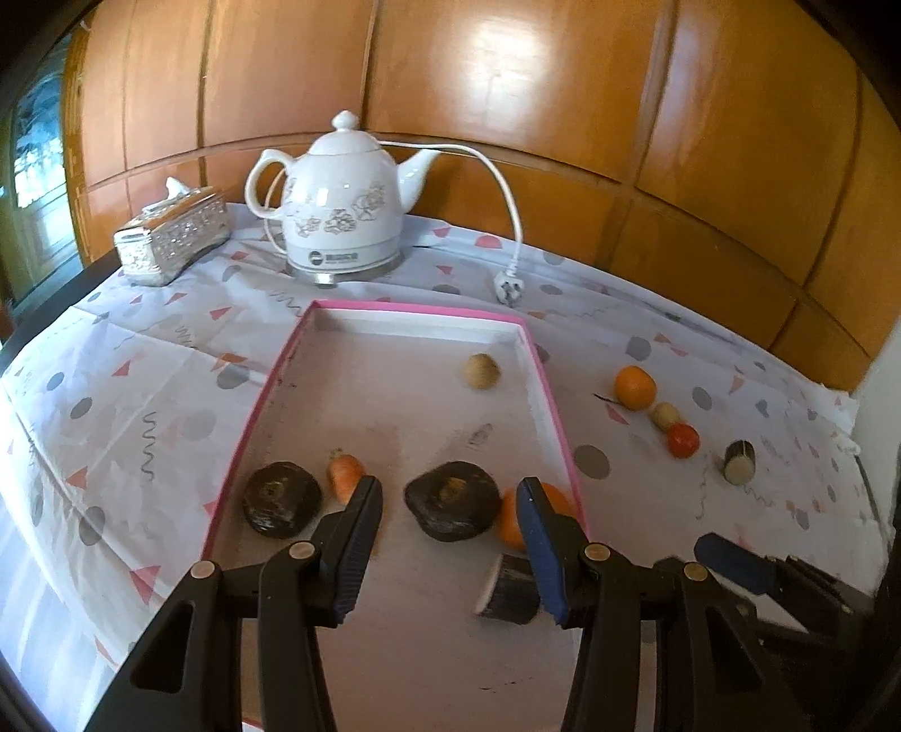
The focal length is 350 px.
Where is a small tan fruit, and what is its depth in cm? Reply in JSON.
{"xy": [482, 371], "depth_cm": 26.0}
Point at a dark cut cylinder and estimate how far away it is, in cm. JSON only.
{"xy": [507, 589], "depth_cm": 13.2}
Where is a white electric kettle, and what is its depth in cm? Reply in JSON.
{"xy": [337, 208], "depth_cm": 30.6}
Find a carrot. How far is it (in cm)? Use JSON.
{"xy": [345, 474], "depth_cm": 17.4}
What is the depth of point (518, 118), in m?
0.341
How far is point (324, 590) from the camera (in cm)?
6.6
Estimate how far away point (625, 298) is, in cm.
43.9
